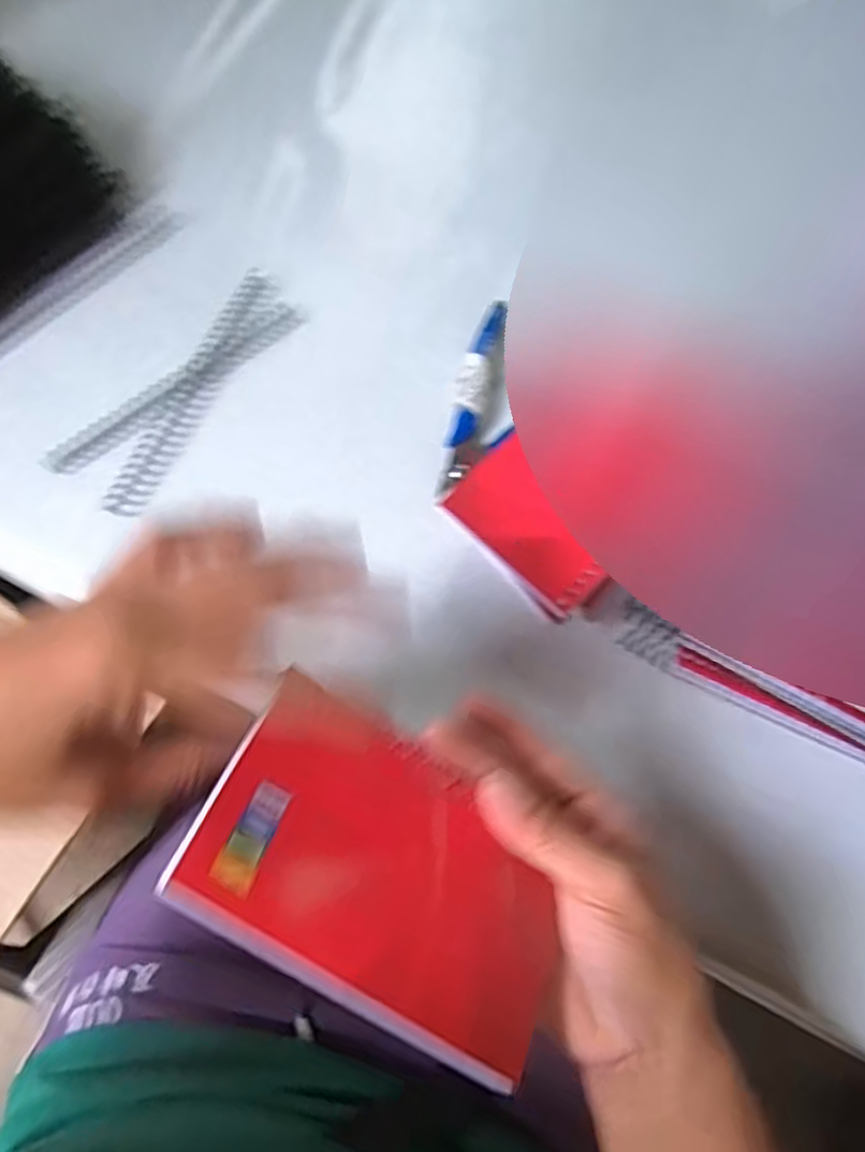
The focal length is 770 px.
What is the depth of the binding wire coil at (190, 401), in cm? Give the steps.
Endpoints: (279, 292), (103, 501)
Physical span ≈ 15.1 cm
Span in pixels = √((279 - 103)² + (501 - 292)²) = 273 px
Depth = focal length · physical span / span in pixels = 770 · 15.1 / 273 = 42.6 cm
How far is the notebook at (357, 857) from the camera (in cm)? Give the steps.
Endpoints: (213, 786), (552, 984)
Physical span ≈ 12.8 cm
Span in pixels = √((552 - 213)² + (984 - 786)²) = 393 px
Depth = focal length · physical span / span in pixels = 770 · 12.8 / 393 = 25.1 cm
